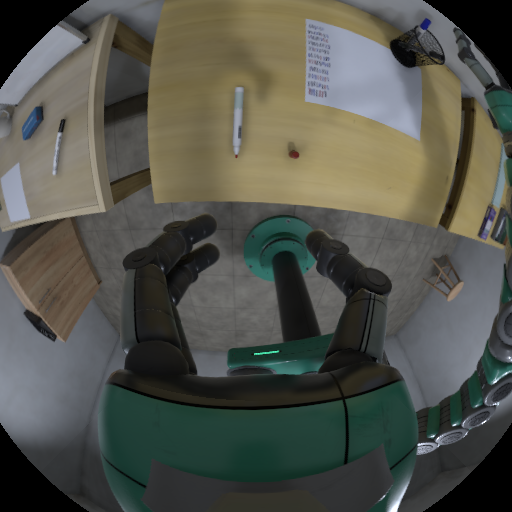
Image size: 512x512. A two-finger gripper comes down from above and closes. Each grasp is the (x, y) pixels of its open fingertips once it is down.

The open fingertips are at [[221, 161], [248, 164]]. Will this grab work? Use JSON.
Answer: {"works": false, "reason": "misses"}

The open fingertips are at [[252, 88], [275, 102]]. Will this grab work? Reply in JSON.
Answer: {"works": false, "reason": "misses"}

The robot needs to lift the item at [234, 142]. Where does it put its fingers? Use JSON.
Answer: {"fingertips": [[228, 122], [249, 122]]}

